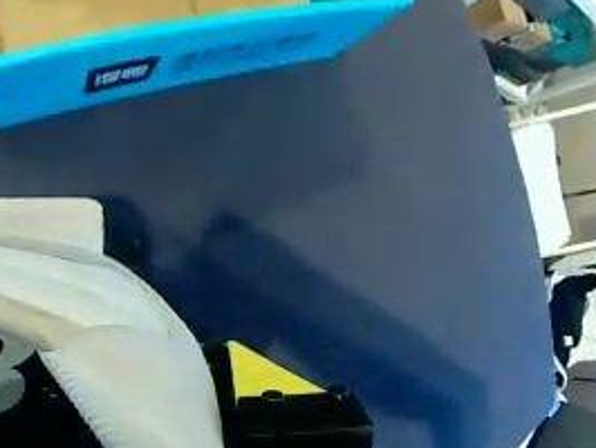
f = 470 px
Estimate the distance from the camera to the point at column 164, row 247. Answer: I'd say 409 mm.
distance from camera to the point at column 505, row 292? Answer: The point at column 505, row 292 sits about 647 mm away.
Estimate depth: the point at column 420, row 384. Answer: About 554 mm.
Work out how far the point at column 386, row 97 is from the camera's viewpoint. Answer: I'd estimate 551 mm.
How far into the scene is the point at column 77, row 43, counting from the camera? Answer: Approximately 247 mm.
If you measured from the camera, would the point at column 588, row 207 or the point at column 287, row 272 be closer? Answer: Pretty sure it's the point at column 287, row 272.
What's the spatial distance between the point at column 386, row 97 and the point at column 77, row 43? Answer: My estimate is 391 mm.
